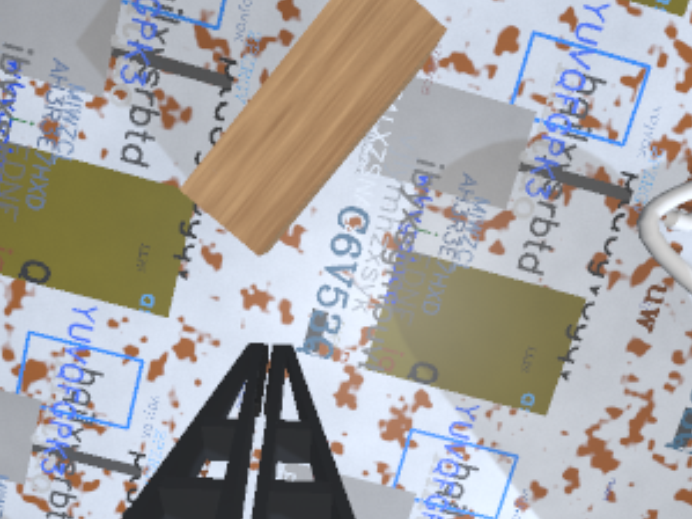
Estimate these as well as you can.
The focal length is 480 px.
Depth to the spot at pixel column 126, row 425, please.
Answer: 18.2 cm
Would you say the block at column 315, row 107 or the spot at pixel column 477, row 357 is farther from the camera?
Answer: The spot at pixel column 477, row 357
Determine whether the spot at pixel column 378, row 360 is positioned at a distance of less than 30 cm from the camera. Answer yes or no.
Answer: Yes
Q: distance between the block at column 315, row 107 and the spot at pixel column 378, row 360?
Answer: 9.7 cm
Taking 10 cm as the threshold, is the spot at pixel column 577, row 483 beyond it from the camera? Answer yes or no.
Answer: Yes
Between the spot at pixel column 126, row 425 and the spot at pixel column 577, row 483, how far is it?
Answer: 18.6 cm
Estimate how far from the lens the spot at pixel column 10, row 262 is.
Answer: 17.6 cm
Can you tell how far the spot at pixel column 533, row 517 is from the camera?
Answer: 19.7 cm
